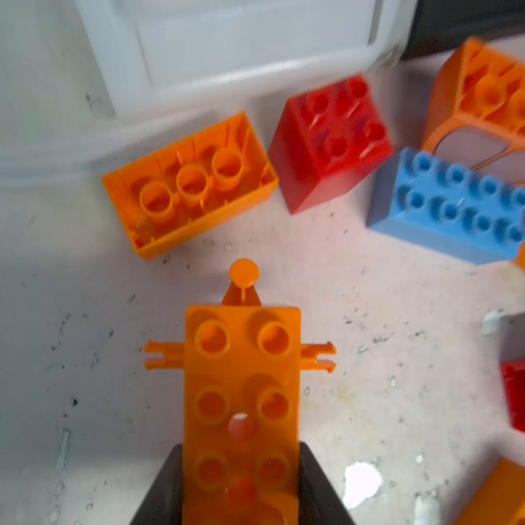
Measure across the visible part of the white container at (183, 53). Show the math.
True span ≈ 11.0 cm
Edges: (96, 59), (377, 59)
Span in pixels = 377 − 96 = 281 px
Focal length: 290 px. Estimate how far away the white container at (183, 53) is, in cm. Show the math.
Depth = focal length × true span / span in pixels = 290 × 11.0 / 281 = 11.4 cm
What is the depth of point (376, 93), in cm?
15.4
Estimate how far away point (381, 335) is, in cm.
14.3
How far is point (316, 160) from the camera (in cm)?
10.8
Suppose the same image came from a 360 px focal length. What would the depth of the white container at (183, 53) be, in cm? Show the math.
Depth = focal length × true span / span in pixels = 360 × 11.0 / 281 = 14.1 cm
